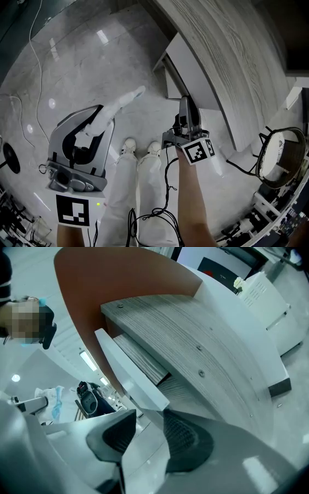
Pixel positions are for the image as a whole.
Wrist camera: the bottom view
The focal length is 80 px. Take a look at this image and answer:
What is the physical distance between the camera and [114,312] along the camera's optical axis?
0.274 ft

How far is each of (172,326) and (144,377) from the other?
0.07 m

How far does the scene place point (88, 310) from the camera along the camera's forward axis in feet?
0.25

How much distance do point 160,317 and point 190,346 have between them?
0.181 feet

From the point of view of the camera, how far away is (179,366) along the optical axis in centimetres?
7.5

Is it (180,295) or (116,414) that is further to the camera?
(180,295)

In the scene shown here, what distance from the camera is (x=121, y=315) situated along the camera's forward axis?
8.5cm

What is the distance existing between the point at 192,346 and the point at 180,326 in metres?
0.04

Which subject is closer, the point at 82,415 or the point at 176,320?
the point at 176,320

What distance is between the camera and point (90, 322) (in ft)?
0.30

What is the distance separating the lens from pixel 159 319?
0.325 feet

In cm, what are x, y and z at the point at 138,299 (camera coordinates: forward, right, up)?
(11.1, -2.6, 11.8)

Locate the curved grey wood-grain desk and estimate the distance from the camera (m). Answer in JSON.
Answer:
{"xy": [192, 355], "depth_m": 0.086}

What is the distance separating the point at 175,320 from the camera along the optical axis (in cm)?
10.8

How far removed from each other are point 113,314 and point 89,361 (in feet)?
9.82

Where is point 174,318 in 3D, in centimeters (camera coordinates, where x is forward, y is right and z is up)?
(11.0, 3.0, 7.8)

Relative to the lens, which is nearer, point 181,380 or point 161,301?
point 181,380

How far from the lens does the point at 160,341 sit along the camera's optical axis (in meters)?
0.08
